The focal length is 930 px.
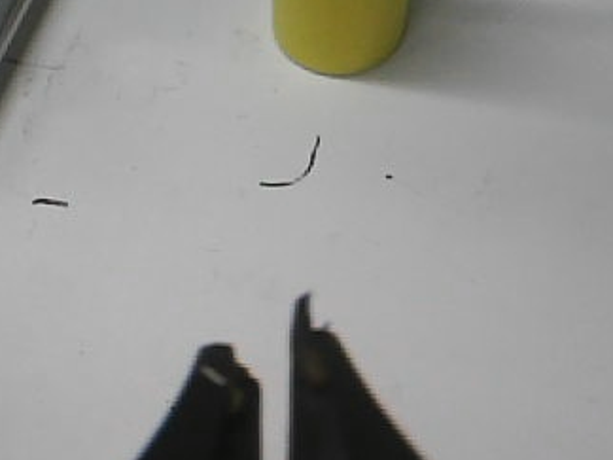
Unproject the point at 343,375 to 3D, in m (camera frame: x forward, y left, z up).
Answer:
(0.102, -0.004, -0.015)

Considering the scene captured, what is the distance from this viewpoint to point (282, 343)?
374mm

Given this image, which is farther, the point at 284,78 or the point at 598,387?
the point at 284,78

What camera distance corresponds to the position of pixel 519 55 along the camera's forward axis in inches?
17.38

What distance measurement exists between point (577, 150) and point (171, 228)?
0.18 meters

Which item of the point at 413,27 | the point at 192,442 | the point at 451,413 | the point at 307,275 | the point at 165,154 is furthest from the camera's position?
the point at 413,27

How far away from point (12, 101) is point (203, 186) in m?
0.10

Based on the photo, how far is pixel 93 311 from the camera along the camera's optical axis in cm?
38.0

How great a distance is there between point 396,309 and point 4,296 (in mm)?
160

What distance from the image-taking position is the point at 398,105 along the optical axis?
427 millimetres

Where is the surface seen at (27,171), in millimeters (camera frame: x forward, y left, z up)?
(409, 124, 26)

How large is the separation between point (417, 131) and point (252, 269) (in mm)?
100

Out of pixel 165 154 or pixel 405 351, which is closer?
pixel 405 351

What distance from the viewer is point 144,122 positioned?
0.42 meters

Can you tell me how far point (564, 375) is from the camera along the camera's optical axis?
0.37 m

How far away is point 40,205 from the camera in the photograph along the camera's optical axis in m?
0.40

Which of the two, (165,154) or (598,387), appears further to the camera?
(165,154)

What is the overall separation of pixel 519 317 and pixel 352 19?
139 mm

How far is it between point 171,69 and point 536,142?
0.561ft

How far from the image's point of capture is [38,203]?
40.2 centimetres

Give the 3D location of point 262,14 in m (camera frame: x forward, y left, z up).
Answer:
(0.452, 0.022, 0.106)

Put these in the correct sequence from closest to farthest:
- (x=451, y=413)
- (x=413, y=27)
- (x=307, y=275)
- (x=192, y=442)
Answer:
(x=192, y=442), (x=451, y=413), (x=307, y=275), (x=413, y=27)

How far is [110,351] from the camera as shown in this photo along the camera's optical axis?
372 millimetres
